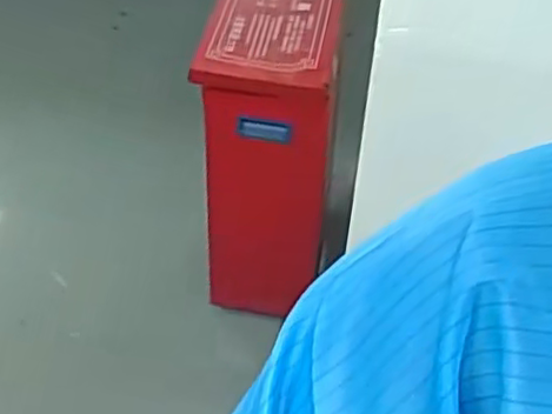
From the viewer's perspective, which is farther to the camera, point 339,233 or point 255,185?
point 339,233

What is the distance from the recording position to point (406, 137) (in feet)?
2.852

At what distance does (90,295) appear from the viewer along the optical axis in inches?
62.04

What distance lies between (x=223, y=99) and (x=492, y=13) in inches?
15.97

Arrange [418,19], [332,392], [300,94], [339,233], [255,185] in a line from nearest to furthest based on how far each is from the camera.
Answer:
[332,392], [418,19], [300,94], [255,185], [339,233]

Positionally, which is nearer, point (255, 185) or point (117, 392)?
point (255, 185)

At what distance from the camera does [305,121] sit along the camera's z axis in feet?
3.683

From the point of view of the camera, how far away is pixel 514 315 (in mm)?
186

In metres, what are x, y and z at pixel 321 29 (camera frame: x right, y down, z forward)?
(0.065, -0.255, 1.146)

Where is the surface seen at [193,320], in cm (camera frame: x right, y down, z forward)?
(-16.5, 22.6, 155.4)

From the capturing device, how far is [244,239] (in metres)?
1.313

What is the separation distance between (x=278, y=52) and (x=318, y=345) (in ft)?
2.967

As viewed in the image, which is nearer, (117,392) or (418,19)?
(418,19)

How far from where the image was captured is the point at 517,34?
2.633 feet

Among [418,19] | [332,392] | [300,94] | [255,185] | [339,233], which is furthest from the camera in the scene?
[339,233]

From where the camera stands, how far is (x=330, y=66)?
111.9cm

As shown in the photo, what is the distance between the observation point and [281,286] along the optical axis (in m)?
1.379

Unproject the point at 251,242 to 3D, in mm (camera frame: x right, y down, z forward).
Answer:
(-42, 60, 1318)

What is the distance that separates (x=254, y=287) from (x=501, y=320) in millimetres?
1197

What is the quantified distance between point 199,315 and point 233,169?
0.454 metres

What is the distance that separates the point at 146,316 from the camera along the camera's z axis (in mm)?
1554

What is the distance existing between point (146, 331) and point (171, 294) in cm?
8.8

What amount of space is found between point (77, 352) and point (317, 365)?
4.550 feet
